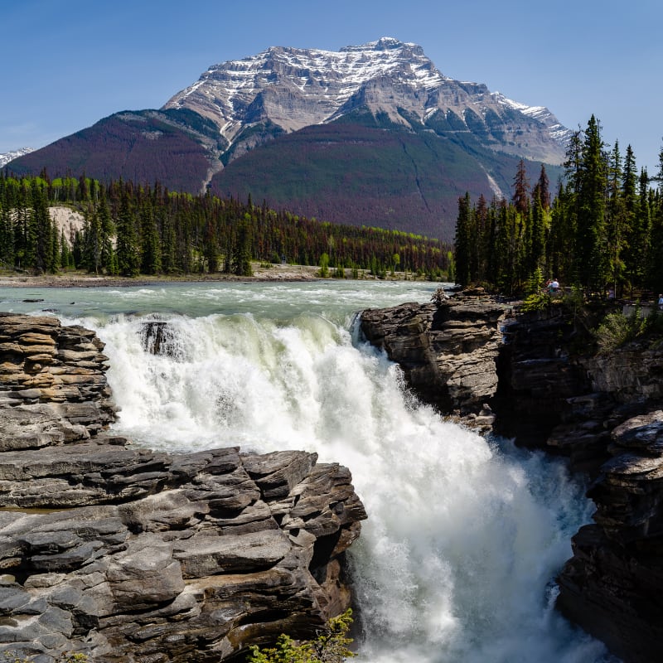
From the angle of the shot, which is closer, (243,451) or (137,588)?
(137,588)

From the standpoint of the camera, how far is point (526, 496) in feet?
92.1

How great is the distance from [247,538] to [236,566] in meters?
1.10

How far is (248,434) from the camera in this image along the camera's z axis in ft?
91.4

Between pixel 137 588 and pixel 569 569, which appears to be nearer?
pixel 137 588

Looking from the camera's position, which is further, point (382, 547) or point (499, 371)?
point (499, 371)

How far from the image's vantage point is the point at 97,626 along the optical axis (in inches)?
567

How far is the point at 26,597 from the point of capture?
13.9 m

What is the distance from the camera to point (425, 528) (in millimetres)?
25469

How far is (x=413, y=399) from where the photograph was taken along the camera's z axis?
1357 inches

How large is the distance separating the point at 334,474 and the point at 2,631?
12938 mm

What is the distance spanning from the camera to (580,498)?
27.4 metres

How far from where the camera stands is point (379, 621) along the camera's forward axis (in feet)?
72.9

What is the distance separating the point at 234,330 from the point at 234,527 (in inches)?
627

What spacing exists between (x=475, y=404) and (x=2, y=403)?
25998 millimetres

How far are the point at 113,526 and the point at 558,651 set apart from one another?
17.0m

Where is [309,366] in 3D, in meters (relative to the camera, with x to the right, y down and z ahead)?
(-1.31, 2.10, 32.59)

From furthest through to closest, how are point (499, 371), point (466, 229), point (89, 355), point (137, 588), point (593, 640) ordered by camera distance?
point (466, 229)
point (499, 371)
point (89, 355)
point (593, 640)
point (137, 588)

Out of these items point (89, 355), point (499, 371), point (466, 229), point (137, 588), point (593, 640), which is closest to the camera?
point (137, 588)

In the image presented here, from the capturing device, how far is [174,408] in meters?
28.4

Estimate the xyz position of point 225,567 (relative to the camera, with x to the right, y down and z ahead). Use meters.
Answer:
(-3.29, 7.29, 16.86)

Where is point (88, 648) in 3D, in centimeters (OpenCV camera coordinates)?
(-616, 803, 1381)

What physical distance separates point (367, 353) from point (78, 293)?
35788 millimetres
